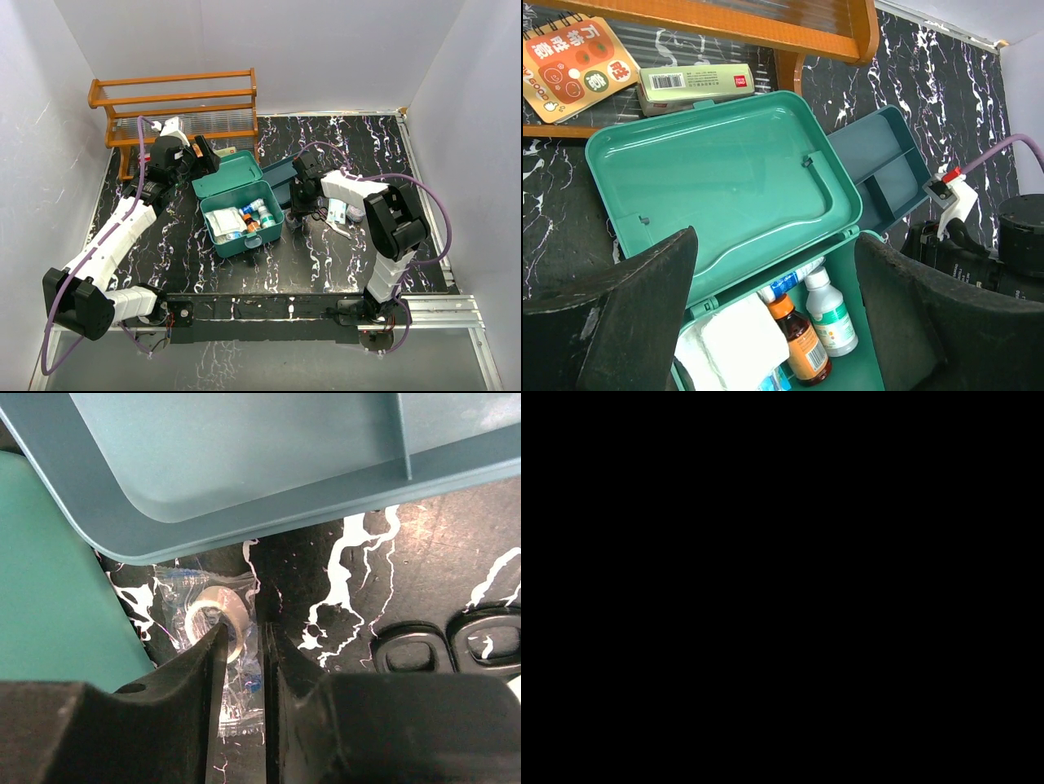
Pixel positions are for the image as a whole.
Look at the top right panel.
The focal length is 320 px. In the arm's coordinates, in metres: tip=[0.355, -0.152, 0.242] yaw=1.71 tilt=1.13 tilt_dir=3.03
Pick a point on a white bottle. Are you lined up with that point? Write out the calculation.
White bottle: at (832, 314)
Going straight down, the gripper lands at: (702, 248)
Error right in the picture ≈ 0.165 m
Error up in the picture ≈ -0.069 m
Picture right, in the arm's axes = (cos(yaw), sin(yaw)) = (cos(1.71), sin(1.71)) = (-0.139, 0.990)
Picture up, in the arm's axes = (-sin(yaw), cos(yaw)) = (-0.990, -0.139)
Move = error right × picture right + error up × picture up = 0.165 × (-0.139, 0.990) + (-0.069) × (-0.990, -0.139) = (0.045, 0.173) m
New position = tip + move = (0.355, -0.152) + (0.045, 0.173) = (0.400, 0.021) m
Length of the move = √(0.045² + 0.173²) = 0.179 m
Lined up (within 0.02 m)? 0.179 ≥ 0.02, so no
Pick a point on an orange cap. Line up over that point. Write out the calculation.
Orange cap: at (781, 306)
Going straight down, the gripper lands at: (702, 248)
Error right in the picture ≈ 0.104 m
Error up in the picture ≈ -0.058 m
Picture right, in the arm's axes = (cos(yaw), sin(yaw)) = (cos(1.71), sin(1.71)) = (-0.139, 0.990)
Picture up, in the arm's axes = (-sin(yaw), cos(yaw)) = (-0.990, -0.139)
Move = error right × picture right + error up × picture up = 0.104 × (-0.139, 0.990) + (-0.058) × (-0.990, -0.139) = (0.043, 0.111) m
New position = tip + move = (0.355, -0.152) + (0.043, 0.111) = (0.398, -0.041) m
Length of the move = √(0.043² + 0.111²) = 0.119 m
Lined up before moving (within 0.02 m)? 0.119 ≥ 0.02, so no
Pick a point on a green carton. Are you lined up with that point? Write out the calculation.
Green carton: at (693, 86)
Going straight down, the gripper lands at: (702, 248)
Error right in the picture ≈ -0.010 m
Error up in the picture ≈ 0.161 m
Picture right, in the arm's axes = (cos(yaw), sin(yaw)) = (cos(1.71), sin(1.71)) = (-0.139, 0.990)
Picture up, in the arm's axes = (-sin(yaw), cos(yaw)) = (-0.990, -0.139)
Move = error right × picture right + error up × picture up = -0.010 × (-0.139, 0.990) + 0.161 × (-0.990, -0.139) = (-0.158, -0.032) m
New position = tip + move = (0.355, -0.152) + (-0.158, -0.032) = (0.197, -0.184) m
Length of the move = √((-0.158)² + (-0.032)²) = 0.161 m
Lined up (within 0.02 m)? 0.161 ≥ 0.02, so no
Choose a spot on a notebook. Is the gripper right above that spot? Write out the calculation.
Notebook: at (577, 53)
Going straight down, the gripper lands at: (702, 248)
Error right in the picture ≈ -0.117 m
Error up in the picture ≈ 0.190 m
Picture right, in the arm's axes = (cos(yaw), sin(yaw)) = (cos(1.71), sin(1.71)) = (-0.139, 0.990)
Picture up, in the arm's axes = (-sin(yaw), cos(yaw)) = (-0.990, -0.139)
Move = error right × picture right + error up × picture up = -0.117 × (-0.139, 0.990) + 0.190 × (-0.990, -0.139) = (-0.172, -0.142) m
New position = tip + move = (0.355, -0.152) + (-0.172, -0.142) = (0.183, -0.294) m
Length of the move = √((-0.172)² + (-0.142)²) = 0.223 m
Lined up (within 0.02 m)? 0.223 ≥ 0.02, so no
